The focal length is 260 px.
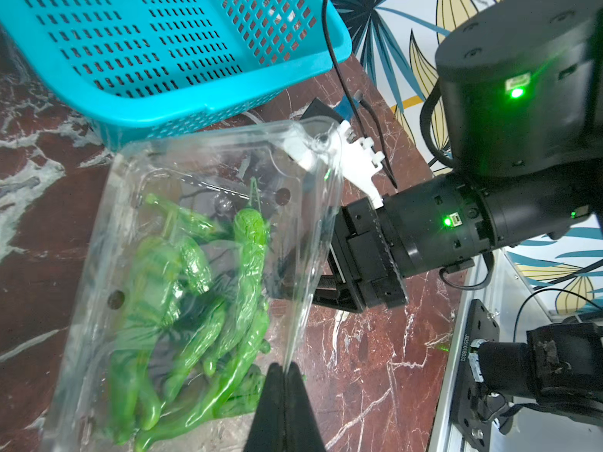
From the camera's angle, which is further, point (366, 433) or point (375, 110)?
point (375, 110)

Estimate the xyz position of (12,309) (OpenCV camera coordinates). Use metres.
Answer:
(-0.176, 0.048, 0.144)

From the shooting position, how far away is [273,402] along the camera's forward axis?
0.073 metres

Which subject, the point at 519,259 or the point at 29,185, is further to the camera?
the point at 519,259

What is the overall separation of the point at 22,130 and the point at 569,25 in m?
0.307

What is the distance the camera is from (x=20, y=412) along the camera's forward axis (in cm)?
13.5

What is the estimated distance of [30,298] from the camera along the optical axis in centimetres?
15.0

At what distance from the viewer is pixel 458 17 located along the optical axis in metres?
0.444

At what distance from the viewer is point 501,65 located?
110mm

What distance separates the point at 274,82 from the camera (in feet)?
0.610

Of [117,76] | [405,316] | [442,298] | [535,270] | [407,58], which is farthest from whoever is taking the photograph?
[535,270]

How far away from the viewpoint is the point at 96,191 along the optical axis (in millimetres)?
187

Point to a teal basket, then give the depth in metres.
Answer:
[194, 105], 0.139 metres

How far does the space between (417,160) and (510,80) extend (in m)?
0.425

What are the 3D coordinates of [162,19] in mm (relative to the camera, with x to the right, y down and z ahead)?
(-148, -205, 262)

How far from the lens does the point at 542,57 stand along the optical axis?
0.345ft

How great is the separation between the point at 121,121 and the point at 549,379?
1.522 feet

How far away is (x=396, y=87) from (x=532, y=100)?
495 millimetres
